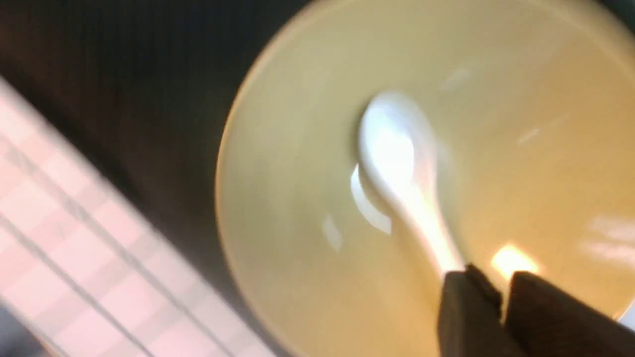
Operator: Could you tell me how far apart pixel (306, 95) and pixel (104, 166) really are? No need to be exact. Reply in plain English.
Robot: Approximately 6 inches.
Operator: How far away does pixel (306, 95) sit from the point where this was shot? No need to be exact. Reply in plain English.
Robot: Close to 10 inches.
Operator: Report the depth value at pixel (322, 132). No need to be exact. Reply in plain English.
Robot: Close to 11 inches.
